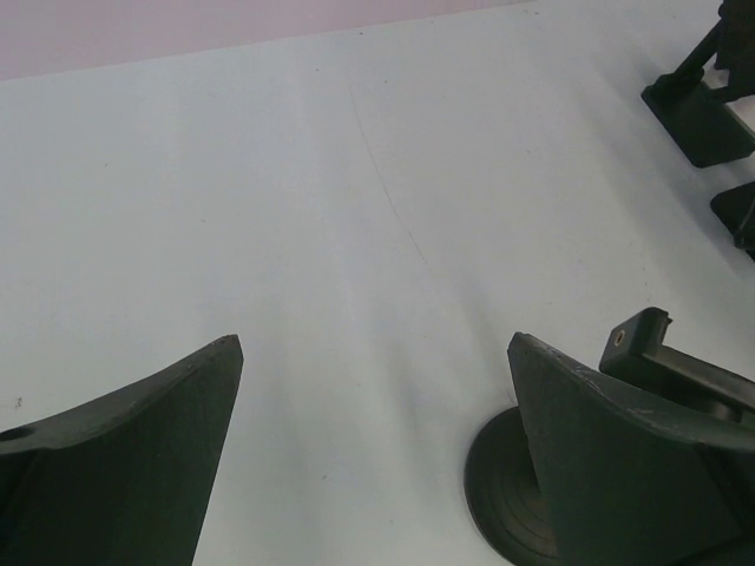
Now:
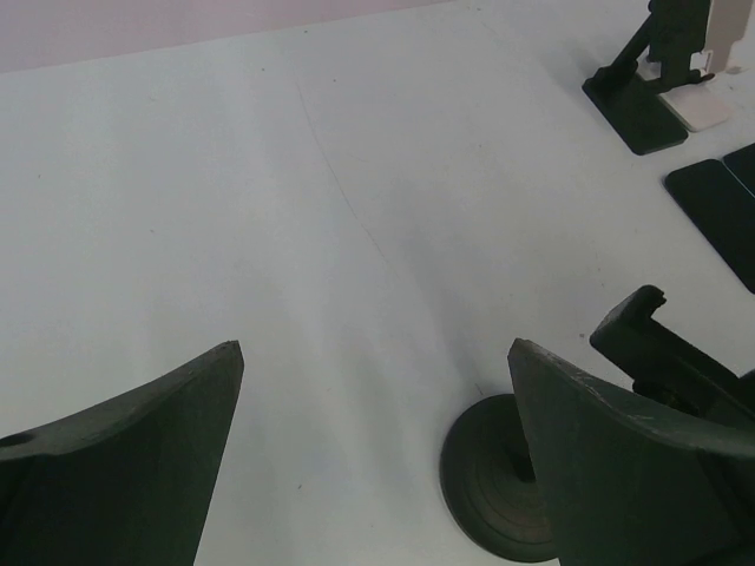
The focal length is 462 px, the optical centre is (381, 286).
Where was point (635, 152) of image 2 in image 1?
[694, 164]
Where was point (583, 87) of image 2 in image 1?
[642, 95]
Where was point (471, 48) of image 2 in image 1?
[526, 53]
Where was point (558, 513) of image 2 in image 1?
on the gripper
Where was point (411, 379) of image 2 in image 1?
[441, 380]
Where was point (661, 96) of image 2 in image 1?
[727, 105]
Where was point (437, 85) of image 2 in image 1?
[488, 89]
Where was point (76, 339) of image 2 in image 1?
[128, 317]
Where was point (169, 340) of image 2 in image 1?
[212, 325]
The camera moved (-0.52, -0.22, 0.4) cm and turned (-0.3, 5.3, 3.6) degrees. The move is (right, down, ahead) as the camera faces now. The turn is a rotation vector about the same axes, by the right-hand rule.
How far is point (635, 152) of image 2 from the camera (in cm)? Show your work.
In image 1: (694, 164)
Lens distortion: small
With the camera's turn undone = (694, 164) rotated by (0.3, -5.3, -3.6) degrees = (628, 151)
Shift in x = 628 - 635 = -7 px, too small to triangulate
Estimated depth ≈ 48.7 cm
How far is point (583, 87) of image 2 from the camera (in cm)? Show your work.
In image 1: (642, 95)
Lens distortion: small
With the camera's turn undone = (642, 95) rotated by (0.3, -5.3, -3.6) degrees = (577, 87)
Shift in x = 577 - 583 = -6 px, too small to triangulate
Estimated depth ≈ 52.6 cm
